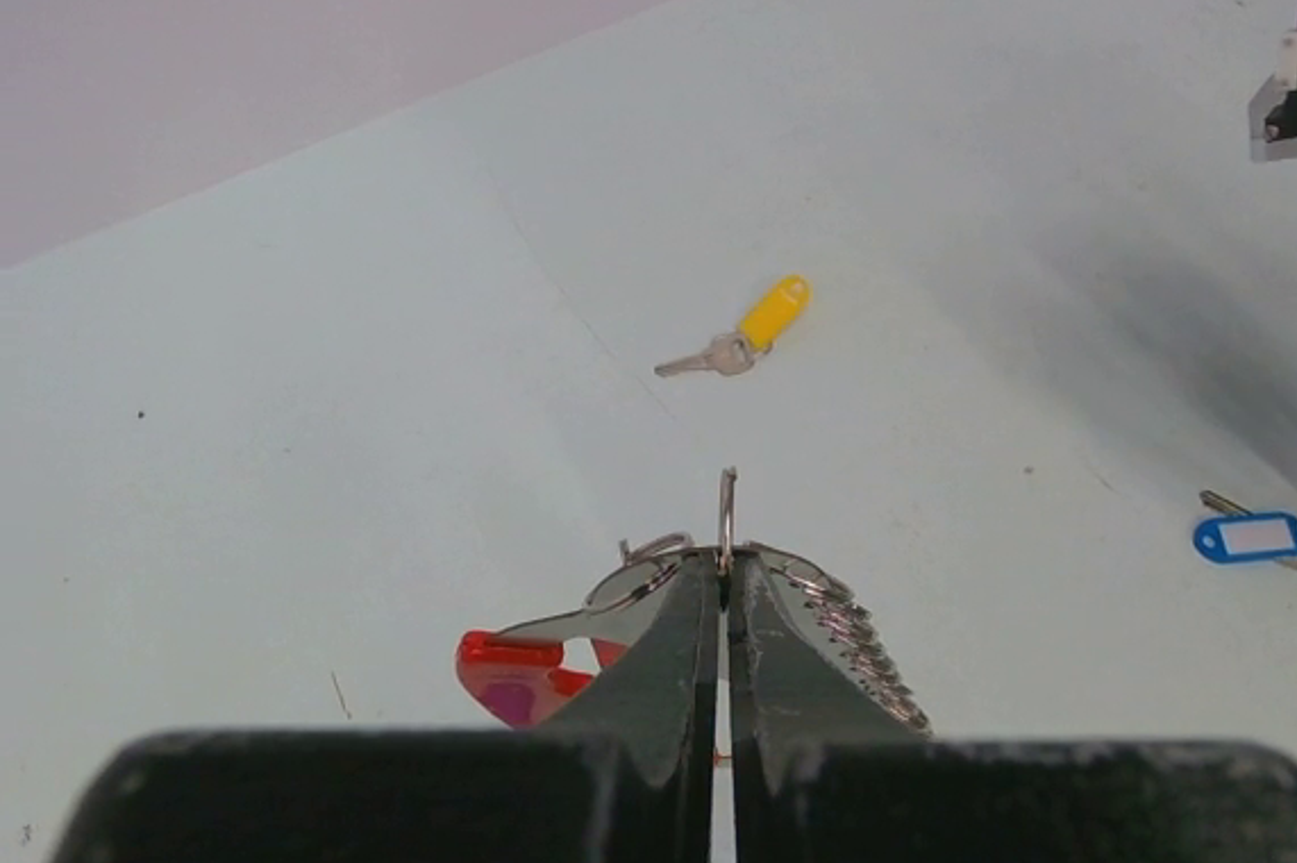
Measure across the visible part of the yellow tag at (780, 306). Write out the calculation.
Real size ≈ 4.4 cm
Edges: (747, 340), (805, 282)
Apparent size = √((805 − 747)² + (340 − 282)²) = 82 px
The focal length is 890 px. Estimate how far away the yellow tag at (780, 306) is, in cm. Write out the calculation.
Distance = focal length × real size / apparent size = 890 × 4.4 / 82 = 47.8 cm
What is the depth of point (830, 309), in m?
0.490
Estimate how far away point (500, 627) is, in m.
0.408
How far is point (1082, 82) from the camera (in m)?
0.569
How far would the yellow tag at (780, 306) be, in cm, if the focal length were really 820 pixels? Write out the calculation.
Distance = focal length × real size / apparent size = 820 × 4.4 / 82 = 44.0 cm
